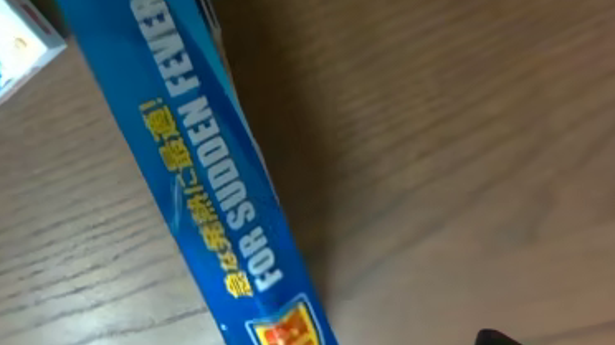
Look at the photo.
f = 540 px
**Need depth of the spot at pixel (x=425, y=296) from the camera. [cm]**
23 cm

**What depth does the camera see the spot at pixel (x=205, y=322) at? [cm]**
22 cm

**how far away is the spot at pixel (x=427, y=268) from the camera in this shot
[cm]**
23 cm

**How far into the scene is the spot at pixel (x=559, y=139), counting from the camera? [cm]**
22 cm

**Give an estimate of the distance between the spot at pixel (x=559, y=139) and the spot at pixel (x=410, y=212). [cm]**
6 cm

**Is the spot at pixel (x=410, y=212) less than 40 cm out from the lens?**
Yes

